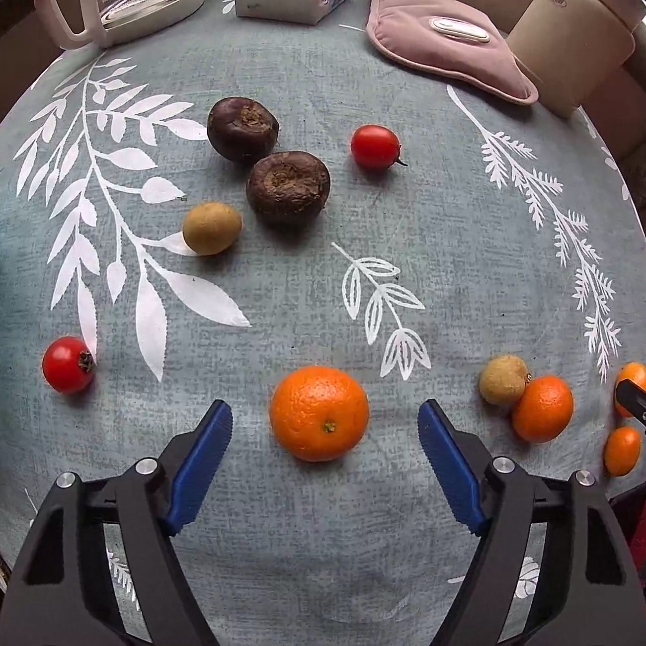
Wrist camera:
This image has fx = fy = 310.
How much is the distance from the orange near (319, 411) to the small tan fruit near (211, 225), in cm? Straight line: 9.2 cm.
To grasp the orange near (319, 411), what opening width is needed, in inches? It measures about 1.5 in.
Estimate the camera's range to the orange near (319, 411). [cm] Close to 10.9 cm.
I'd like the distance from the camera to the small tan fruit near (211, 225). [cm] Looks like 12.5 cm.
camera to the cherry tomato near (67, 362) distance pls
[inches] The camera is 4.2 in from the cherry tomato near (67, 362).
